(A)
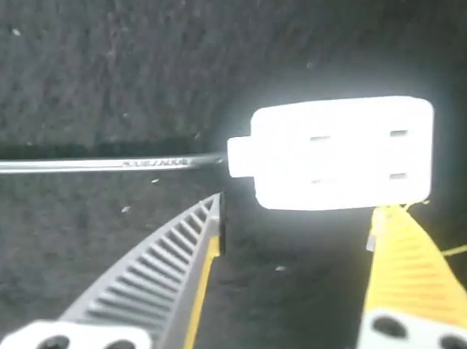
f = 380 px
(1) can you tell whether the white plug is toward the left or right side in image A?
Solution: right
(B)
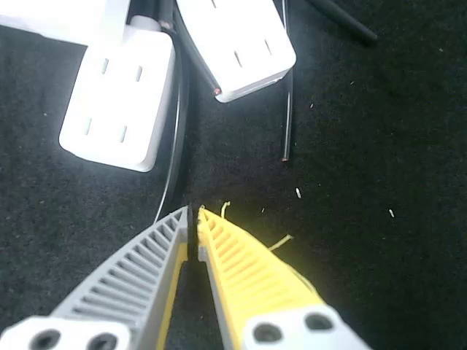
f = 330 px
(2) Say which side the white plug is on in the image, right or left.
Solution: left
